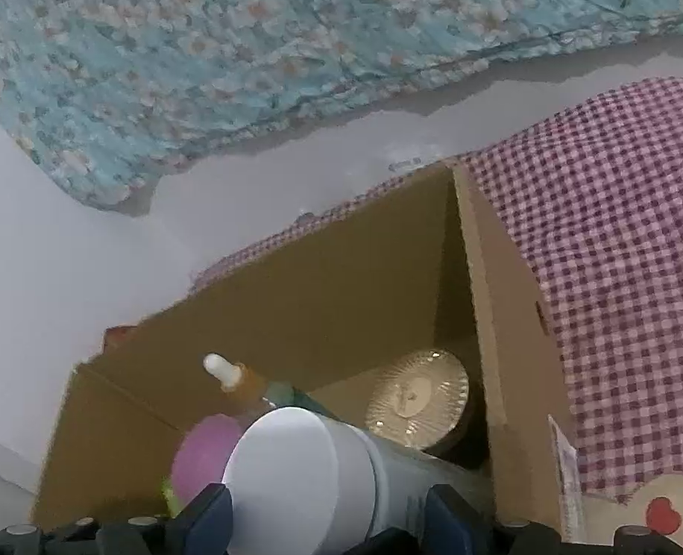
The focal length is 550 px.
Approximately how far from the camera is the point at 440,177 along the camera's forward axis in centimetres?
24.8

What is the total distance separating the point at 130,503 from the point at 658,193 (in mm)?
419

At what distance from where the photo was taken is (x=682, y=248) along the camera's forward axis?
0.269 m

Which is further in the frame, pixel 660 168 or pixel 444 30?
pixel 444 30

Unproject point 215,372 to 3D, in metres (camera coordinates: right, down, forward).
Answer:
(-0.068, 0.050, 0.292)

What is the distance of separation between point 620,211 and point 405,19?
1.952ft

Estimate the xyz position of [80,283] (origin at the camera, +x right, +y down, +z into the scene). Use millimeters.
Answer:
(-521, 0, 1033)

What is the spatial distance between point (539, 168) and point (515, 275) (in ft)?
0.527

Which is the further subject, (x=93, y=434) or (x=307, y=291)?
(x=93, y=434)

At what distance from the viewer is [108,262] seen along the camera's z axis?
1.109 metres

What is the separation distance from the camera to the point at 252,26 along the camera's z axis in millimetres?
824

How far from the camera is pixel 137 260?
46.34 inches

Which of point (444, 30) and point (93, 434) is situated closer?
point (93, 434)

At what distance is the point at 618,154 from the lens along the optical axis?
1.077 feet

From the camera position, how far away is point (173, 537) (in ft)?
0.303

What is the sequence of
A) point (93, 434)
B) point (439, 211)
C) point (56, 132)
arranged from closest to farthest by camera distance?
point (439, 211)
point (93, 434)
point (56, 132)

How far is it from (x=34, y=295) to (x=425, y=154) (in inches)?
30.44

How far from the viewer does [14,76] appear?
927mm

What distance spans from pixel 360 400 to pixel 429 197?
15.0cm

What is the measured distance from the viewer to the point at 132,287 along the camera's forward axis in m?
1.140

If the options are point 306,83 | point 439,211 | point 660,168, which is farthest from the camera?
point 306,83

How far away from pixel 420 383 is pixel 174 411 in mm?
230

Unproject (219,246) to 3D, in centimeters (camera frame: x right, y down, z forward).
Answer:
(-27.9, -7.5, 126.8)
